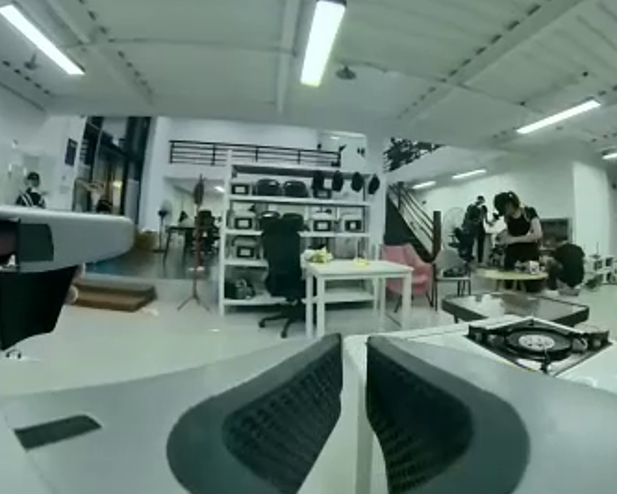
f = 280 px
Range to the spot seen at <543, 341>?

0.43 metres

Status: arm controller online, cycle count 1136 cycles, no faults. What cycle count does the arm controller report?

The arm controller reports 1136 cycles.

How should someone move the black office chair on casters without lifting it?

Hold it by the backrest and roll it slowly across the floor, keeping it clear of the table legs.

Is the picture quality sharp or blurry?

Blurry

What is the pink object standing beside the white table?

It is a chair.

